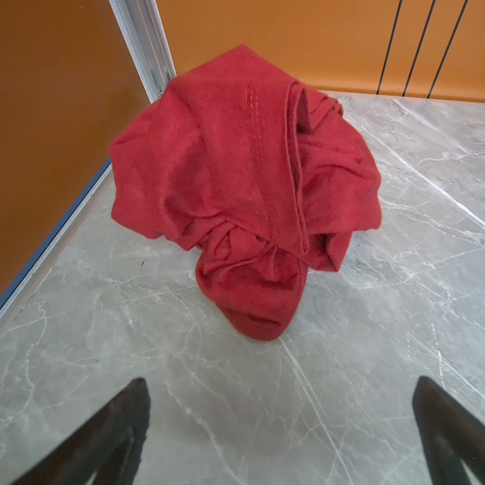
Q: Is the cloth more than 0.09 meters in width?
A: yes
